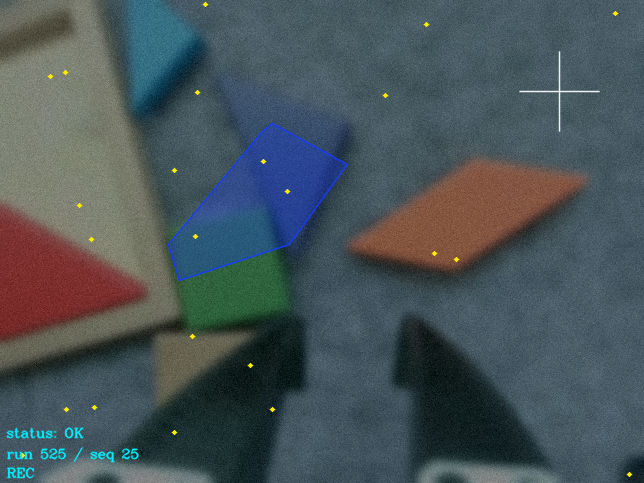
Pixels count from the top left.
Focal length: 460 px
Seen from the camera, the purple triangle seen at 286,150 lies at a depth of 15.6cm.
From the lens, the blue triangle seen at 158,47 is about 16.2cm away.
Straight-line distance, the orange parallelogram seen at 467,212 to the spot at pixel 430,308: 3.5cm.
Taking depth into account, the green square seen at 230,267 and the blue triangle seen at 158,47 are 7.9cm apart.
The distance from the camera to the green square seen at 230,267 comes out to 15.7cm.
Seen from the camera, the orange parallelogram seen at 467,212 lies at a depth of 14.8cm.
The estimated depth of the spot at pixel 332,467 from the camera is 16.2cm.
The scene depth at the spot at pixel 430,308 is 15.8cm.
